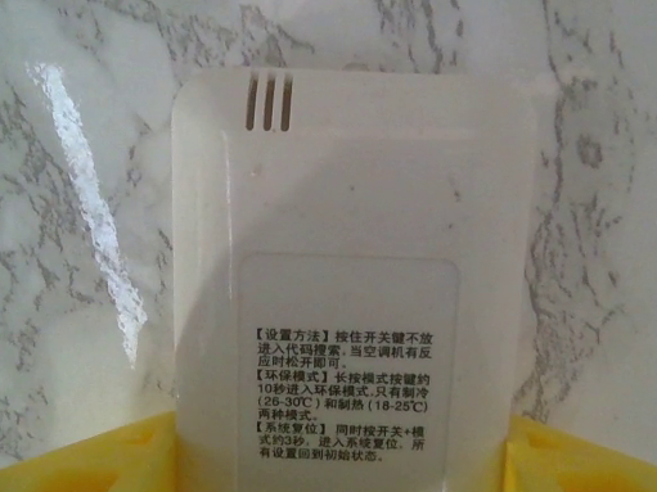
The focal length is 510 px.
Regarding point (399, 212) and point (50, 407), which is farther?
point (50, 407)

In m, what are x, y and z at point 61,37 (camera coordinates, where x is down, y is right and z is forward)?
(-0.035, -0.045, 0.085)

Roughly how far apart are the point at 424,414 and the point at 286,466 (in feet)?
0.07

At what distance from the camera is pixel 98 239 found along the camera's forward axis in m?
0.09

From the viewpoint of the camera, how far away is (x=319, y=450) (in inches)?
2.95

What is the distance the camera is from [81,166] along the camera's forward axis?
0.289 feet

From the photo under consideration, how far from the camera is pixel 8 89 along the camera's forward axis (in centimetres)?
8.6

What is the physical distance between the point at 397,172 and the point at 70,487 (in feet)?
0.20

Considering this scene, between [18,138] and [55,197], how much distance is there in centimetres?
1.2

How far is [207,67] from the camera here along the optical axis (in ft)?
0.28

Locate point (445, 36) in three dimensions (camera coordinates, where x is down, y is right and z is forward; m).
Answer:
(-0.035, 0.019, 0.083)

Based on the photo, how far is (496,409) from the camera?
7.5 cm

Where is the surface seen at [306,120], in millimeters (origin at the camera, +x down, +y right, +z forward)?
(-17, -3, 69)

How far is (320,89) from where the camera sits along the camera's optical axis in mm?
70

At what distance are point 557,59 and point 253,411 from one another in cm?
7.5

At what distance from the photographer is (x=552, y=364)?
0.09 meters

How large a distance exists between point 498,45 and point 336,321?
0.05m

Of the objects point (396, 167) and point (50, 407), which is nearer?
point (396, 167)

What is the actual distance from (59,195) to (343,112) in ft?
0.18

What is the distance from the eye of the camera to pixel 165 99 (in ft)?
0.28
